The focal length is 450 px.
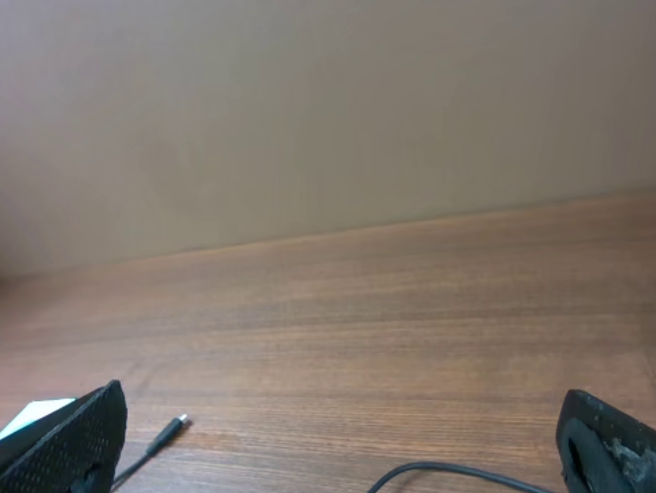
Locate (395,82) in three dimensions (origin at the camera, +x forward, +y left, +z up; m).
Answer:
(0.550, -0.084, 0.202)

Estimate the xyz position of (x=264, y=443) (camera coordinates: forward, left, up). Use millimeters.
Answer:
(342, 48, -149)

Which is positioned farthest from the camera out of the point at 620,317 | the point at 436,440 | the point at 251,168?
the point at 251,168

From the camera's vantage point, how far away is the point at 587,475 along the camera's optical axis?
8.3cm

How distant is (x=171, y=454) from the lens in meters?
0.36

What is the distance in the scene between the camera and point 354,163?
0.62 metres

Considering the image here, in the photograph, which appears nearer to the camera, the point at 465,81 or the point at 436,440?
the point at 436,440

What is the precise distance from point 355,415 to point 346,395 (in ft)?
0.08

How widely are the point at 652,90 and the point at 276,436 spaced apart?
1.715 ft

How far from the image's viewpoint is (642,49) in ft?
1.52

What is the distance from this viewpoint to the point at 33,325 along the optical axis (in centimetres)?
67.7

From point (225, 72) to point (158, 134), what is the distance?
0.15m

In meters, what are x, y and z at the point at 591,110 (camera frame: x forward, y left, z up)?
(0.504, -0.303, 0.156)

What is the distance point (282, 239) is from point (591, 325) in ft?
1.50

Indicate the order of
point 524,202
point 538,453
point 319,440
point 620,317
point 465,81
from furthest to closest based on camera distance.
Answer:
point 524,202 → point 465,81 → point 620,317 → point 319,440 → point 538,453

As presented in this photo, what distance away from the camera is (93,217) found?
31.78 inches

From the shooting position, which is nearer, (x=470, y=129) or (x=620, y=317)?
(x=620, y=317)

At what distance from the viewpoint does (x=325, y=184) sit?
0.65 metres

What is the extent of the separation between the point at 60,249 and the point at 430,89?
2.438 feet

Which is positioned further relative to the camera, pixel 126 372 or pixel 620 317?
pixel 126 372

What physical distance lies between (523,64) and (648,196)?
21.1 centimetres

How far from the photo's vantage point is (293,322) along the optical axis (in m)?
0.48

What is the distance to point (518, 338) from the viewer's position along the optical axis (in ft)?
1.20
